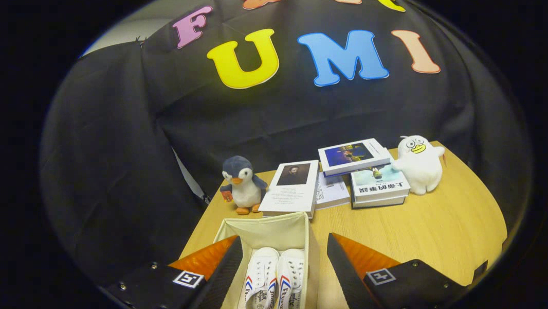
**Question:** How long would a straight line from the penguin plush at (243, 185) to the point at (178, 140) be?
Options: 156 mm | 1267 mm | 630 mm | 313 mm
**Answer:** 630 mm

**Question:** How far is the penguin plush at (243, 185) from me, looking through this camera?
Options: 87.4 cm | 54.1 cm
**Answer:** 54.1 cm

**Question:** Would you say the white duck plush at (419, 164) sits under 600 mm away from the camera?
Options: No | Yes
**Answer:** Yes

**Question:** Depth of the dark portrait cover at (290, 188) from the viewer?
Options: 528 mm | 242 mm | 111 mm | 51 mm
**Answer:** 528 mm

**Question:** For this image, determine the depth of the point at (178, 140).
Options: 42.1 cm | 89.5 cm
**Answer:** 89.5 cm

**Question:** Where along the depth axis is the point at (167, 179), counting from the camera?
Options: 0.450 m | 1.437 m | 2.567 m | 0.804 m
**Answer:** 0.804 m

